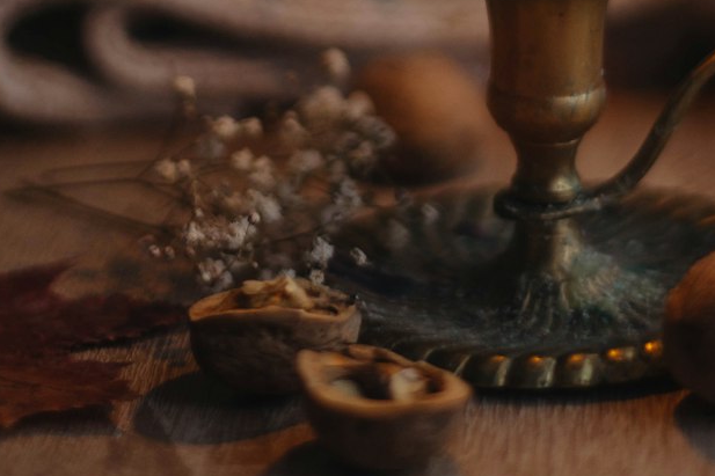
- i need the depth for the walnut shell half at 380,405
Use centimetres.
- Around 49.2 centimeters.
- I'm trying to figure out if the spot at pixel 174,442 or the dried baby's breath sprig is closer to the camera. Which?
- The spot at pixel 174,442.
- How far away does the spot at pixel 242,309 sit from the point where this was shot in centimetres?
- Around 52.3 centimeters.
- Please estimate how far the dried baby's breath sprig at 272,182 lies from the walnut shell half at 380,405. Use centimetres.
- Around 11.9 centimeters.
- how far away is the spot at pixel 633,396 from the camera in this shot
Use centimetres.
- Around 53.3 centimeters.
- How far back from the lens is the spot at pixel 471,231 in centimetres?
- Around 59.8 centimeters.
- Report the point-to-point distance between the spot at pixel 242,309 and the spot at pixel 633,396. Use centimetres.
- Around 8.2 centimeters.
